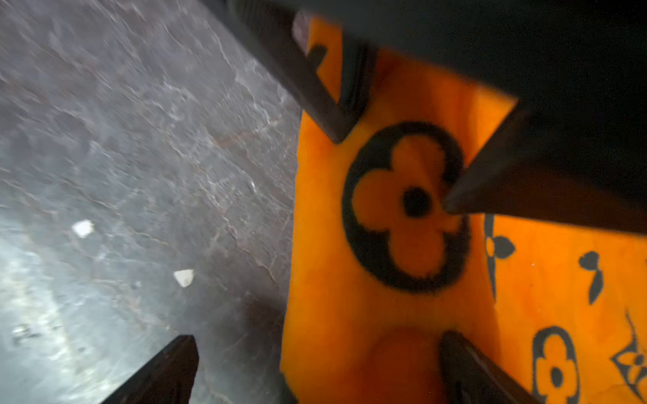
### How far into the scene is pixel (323, 110), counting from the camera in mm?
95

### Am I right that pixel (141, 150) is closer to the camera than pixel (343, 189), or not? True or false?
False.

### Who is nearer to the camera, pixel (379, 395) or pixel (596, 295)?
pixel (379, 395)

### Tell which is farther away: pixel (108, 112) or pixel (431, 267).
pixel (108, 112)

### I'm wondering how far pixel (323, 110) is from pixel (141, 150). (Unit: mm)
98

